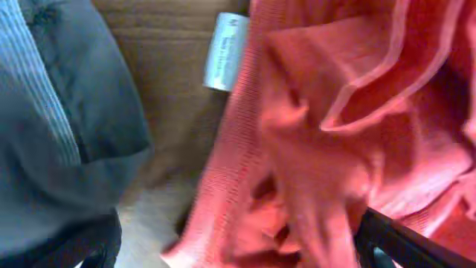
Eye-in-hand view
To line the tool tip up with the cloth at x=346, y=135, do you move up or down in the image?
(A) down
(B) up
(B) up
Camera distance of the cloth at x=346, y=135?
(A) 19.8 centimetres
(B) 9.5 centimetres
(B) 9.5 centimetres
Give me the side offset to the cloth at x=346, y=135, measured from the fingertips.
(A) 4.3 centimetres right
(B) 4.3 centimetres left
(A) 4.3 centimetres right
